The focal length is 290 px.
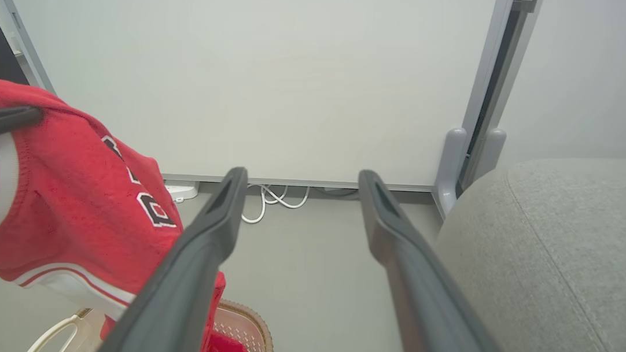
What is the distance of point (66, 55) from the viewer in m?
0.60

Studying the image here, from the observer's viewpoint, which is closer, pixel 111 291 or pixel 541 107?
pixel 111 291

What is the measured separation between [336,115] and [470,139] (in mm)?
299

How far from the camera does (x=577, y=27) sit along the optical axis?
0.47 metres

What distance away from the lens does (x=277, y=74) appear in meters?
0.58

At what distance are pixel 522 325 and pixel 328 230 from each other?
1.639 feet

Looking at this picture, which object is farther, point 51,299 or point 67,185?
point 51,299

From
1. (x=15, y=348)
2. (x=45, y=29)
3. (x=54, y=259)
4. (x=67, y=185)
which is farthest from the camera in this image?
(x=45, y=29)

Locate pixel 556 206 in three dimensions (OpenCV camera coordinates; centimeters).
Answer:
(23.3, 2.9, 27.1)

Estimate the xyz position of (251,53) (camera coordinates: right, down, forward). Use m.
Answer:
(-0.125, -0.249, 0.559)

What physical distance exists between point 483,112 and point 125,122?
842mm

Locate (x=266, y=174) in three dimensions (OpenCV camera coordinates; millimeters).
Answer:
(-125, -4, 747)

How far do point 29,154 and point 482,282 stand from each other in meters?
0.38

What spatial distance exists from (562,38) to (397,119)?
1.038 ft

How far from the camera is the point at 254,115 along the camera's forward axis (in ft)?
2.11

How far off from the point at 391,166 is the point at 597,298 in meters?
0.50

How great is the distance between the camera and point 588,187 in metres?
0.28

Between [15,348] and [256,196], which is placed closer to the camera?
[15,348]

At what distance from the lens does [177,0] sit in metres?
0.51

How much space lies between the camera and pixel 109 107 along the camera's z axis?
67.1cm

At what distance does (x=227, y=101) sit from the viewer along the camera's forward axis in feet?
2.06

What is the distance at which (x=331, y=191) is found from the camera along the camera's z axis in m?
0.83

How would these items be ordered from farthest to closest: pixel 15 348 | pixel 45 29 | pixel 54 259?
pixel 45 29 > pixel 15 348 > pixel 54 259
